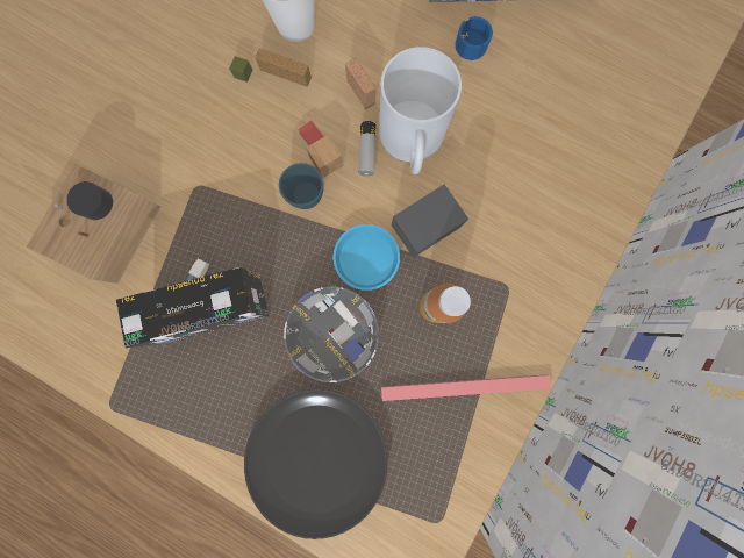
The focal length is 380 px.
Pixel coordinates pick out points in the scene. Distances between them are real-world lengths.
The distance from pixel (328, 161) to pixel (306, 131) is 63 millimeters.
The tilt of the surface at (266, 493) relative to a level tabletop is 23°.
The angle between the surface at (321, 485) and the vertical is 90°.
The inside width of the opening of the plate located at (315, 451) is 172 millimeters.
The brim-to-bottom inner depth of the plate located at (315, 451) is 13 millimeters.
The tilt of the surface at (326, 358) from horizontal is 0°.
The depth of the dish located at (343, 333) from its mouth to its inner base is 29 millimeters.
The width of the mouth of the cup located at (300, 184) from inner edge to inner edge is 51 millimeters.
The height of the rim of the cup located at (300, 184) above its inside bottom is 40 millimeters.
